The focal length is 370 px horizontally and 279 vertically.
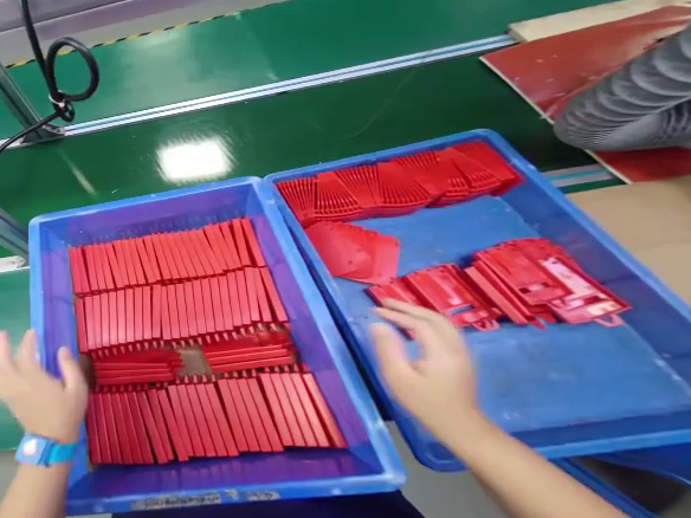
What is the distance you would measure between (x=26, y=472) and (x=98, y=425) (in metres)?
0.174

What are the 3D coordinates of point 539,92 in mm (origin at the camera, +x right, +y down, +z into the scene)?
(319, -415, 959)

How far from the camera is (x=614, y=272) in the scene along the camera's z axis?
0.725 meters

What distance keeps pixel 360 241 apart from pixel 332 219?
0.199 feet

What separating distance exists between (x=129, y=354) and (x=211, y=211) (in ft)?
1.096

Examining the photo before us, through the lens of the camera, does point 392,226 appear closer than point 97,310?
No

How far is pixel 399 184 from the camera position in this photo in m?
0.705

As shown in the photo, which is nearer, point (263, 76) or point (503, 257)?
point (503, 257)

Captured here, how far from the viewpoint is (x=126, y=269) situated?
51.1 centimetres

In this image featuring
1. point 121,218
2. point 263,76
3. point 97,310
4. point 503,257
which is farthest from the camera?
point 263,76

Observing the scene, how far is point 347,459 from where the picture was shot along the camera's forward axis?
505mm

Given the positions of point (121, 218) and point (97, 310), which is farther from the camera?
point (121, 218)

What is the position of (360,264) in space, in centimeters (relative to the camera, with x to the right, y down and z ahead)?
(1.9, 1.0, 64.8)

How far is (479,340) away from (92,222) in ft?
2.010

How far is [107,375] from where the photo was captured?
0.447 meters

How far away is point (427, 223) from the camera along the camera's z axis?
0.763 metres

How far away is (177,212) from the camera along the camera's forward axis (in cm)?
57.6

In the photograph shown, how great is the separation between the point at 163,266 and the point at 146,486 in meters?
0.375

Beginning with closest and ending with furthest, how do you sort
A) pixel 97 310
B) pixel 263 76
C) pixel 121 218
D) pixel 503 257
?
pixel 97 310, pixel 121 218, pixel 503 257, pixel 263 76

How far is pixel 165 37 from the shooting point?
3.135 feet

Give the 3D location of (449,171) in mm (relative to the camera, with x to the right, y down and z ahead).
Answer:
(143, -183, 738)

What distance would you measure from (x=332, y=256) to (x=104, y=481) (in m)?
0.523

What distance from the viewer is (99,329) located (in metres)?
0.467
